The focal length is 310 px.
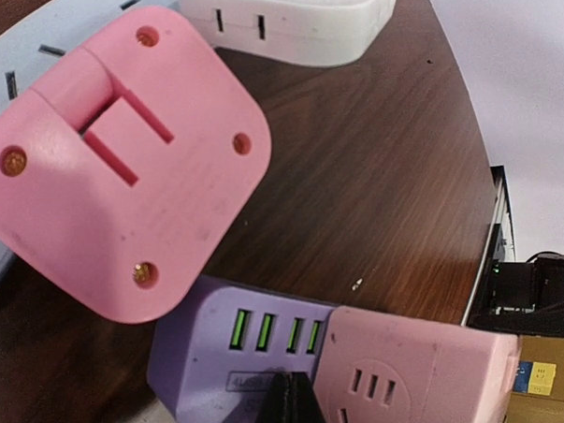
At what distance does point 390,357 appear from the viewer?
3.32 inches

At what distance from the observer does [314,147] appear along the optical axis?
0.16 m

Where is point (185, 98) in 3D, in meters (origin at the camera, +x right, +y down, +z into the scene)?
(-0.022, -0.026, 0.068)

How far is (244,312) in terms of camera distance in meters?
0.09

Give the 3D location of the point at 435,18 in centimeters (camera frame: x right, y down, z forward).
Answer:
(19.8, -25.3, 32.5)

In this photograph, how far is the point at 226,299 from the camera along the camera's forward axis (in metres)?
0.08

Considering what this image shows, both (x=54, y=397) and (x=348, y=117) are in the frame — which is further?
(x=348, y=117)

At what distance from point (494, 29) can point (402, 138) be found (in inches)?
11.66

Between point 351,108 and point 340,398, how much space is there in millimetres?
154

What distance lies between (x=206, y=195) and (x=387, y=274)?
155 millimetres

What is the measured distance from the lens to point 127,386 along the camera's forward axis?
3.54 inches

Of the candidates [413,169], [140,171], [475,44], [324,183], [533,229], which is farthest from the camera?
[533,229]

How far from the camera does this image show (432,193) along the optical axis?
0.25 m

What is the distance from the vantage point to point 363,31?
0.07 m

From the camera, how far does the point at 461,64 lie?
0.37 m

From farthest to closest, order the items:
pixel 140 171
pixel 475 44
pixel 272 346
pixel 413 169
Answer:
pixel 475 44
pixel 413 169
pixel 272 346
pixel 140 171

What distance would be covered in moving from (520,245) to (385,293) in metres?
0.56

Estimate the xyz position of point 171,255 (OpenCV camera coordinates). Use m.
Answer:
(-0.024, 0.009, 0.065)

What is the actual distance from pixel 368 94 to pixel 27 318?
0.21 meters

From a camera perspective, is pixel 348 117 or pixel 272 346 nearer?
pixel 272 346

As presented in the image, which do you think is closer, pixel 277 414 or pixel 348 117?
pixel 277 414

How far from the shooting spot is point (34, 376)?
70 millimetres

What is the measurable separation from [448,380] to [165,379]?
0.270 ft
